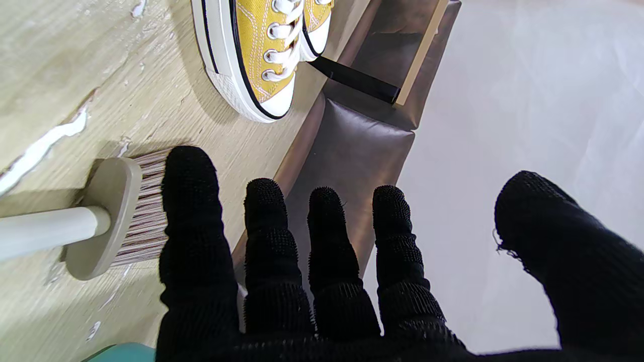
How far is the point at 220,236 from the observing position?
3.38 inches

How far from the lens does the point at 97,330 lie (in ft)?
0.721

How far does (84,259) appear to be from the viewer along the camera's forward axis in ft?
0.517

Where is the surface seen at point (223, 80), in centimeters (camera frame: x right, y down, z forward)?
(-8.3, -7.7, 21.6)

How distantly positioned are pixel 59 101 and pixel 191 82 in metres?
0.095

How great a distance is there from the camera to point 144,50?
6.34 inches

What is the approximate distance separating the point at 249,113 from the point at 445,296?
44.3 centimetres

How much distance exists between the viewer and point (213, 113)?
0.849 feet

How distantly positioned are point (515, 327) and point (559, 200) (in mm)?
539

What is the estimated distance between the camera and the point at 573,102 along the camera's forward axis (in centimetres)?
60.4

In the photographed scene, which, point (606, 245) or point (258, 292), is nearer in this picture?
point (606, 245)

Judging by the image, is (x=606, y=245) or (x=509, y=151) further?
(x=509, y=151)

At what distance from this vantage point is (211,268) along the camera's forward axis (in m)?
0.080

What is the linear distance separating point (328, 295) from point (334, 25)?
53.6cm

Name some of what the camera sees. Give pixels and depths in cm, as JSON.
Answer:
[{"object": "brush", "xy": [118, 211], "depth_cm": 15.9}]

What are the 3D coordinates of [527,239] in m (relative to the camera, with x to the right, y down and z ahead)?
(0.051, 0.015, 0.070)

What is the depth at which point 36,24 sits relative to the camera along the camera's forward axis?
0.109 m

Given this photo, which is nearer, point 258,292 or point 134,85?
point 258,292
